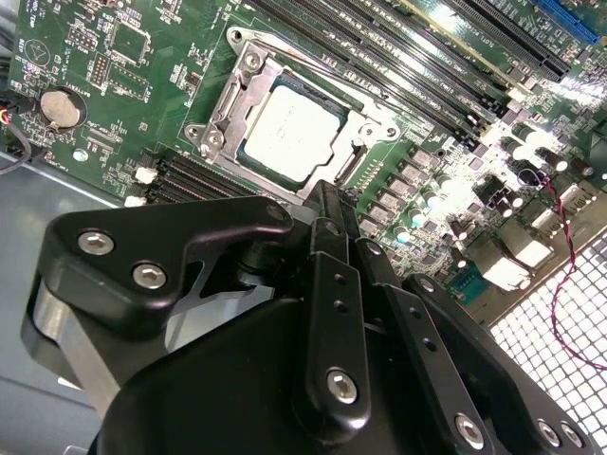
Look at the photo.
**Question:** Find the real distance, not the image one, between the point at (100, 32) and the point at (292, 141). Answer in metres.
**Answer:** roughly 0.109 metres

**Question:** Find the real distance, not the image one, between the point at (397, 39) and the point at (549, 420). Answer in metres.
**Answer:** roughly 0.166 metres

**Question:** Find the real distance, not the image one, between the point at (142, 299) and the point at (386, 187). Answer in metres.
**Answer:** roughly 0.179 metres

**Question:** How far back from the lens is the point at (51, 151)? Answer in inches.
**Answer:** roughly 8.5 inches

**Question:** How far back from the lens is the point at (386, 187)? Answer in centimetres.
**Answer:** roughly 22.3 centimetres

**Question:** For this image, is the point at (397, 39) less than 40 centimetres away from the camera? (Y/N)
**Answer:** Y

